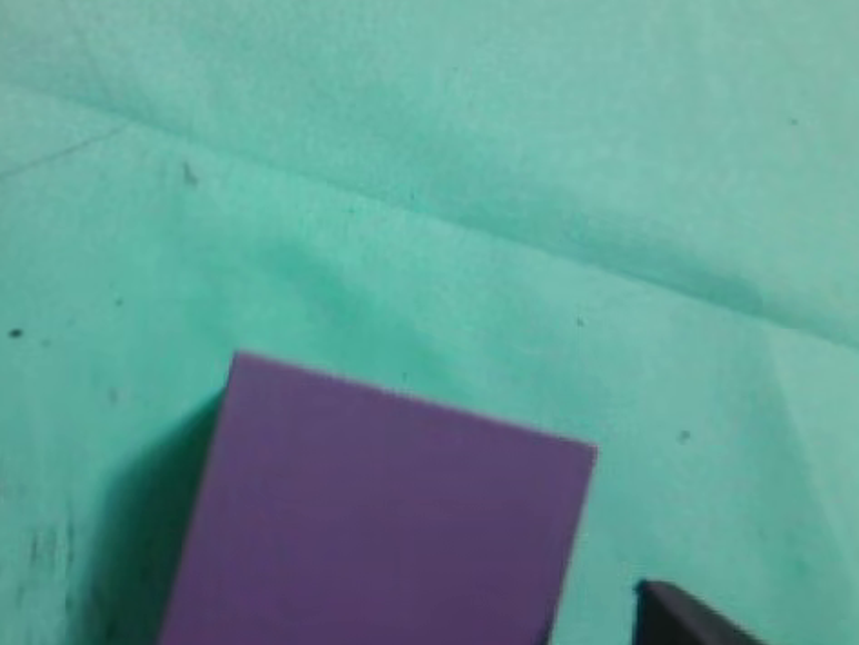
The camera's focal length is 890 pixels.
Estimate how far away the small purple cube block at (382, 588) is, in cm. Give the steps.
Real size ≈ 5.7 cm
Edge pixels: (186, 537), (549, 633)
Size in pixels = √((549 − 186)² + (633 − 537)²) = 375 px
Depth = focal length × real size ÷ size in pixels = 890 × 5.7 ÷ 375 = 13.5 cm
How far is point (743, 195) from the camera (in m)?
0.195
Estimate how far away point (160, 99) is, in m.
0.198
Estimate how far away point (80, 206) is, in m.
0.197
